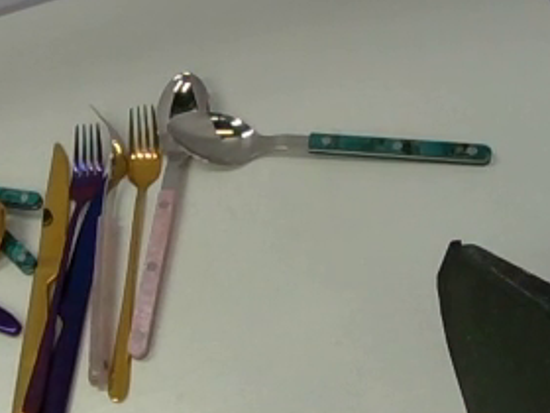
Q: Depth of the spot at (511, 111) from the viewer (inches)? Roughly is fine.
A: The spot at (511, 111) sits about 20 inches away.
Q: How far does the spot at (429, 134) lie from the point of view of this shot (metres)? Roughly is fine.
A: Roughly 0.51 metres from the viewpoint.
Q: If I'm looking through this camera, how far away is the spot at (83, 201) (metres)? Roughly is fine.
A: 0.52 metres, roughly.
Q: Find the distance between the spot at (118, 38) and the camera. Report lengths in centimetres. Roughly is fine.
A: It's 62 centimetres away.
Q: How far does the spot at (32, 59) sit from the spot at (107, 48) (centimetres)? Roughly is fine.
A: I'd say 7 centimetres.
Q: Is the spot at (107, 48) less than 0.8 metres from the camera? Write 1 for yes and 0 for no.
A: 1
